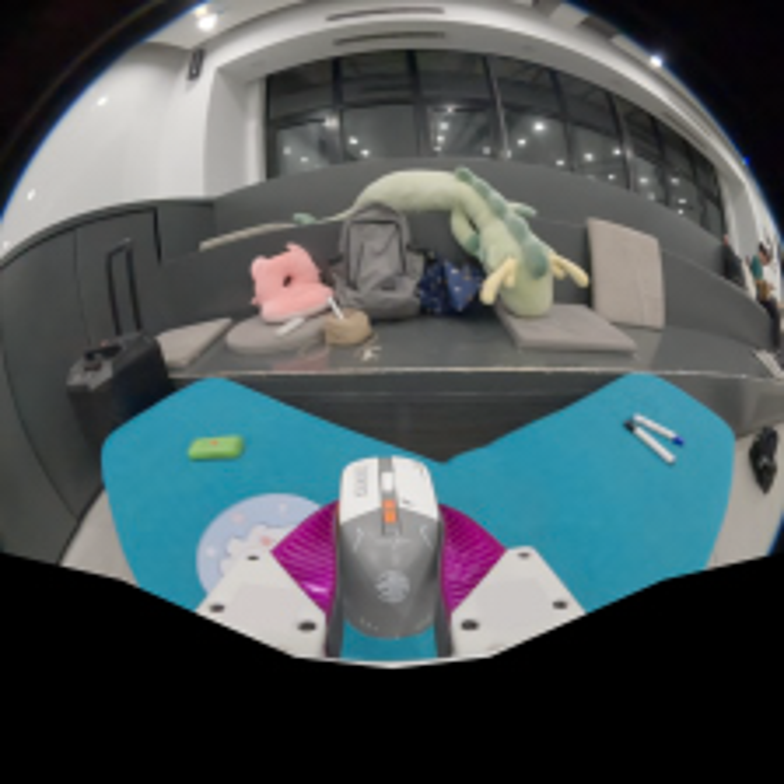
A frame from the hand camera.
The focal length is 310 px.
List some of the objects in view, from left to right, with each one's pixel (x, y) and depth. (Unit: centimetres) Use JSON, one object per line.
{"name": "gray cushion", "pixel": [180, 348], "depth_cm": 96.6}
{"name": "green eraser", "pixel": [225, 446], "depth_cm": 47.9}
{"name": "gray cushion", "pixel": [253, 334], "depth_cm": 100.6}
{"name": "light blue round mat", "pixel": [253, 526], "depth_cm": 35.3}
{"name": "pink plush pillow", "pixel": [288, 285], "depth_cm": 117.2}
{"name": "gray backpack", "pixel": [376, 274], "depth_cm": 102.5}
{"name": "dark blue bag", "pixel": [446, 288], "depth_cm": 105.1}
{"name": "green dragon plush toy", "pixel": [491, 229], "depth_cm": 90.0}
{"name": "gray cushion", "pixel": [565, 327], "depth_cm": 88.5}
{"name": "gray cushion", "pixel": [628, 288], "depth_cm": 99.6}

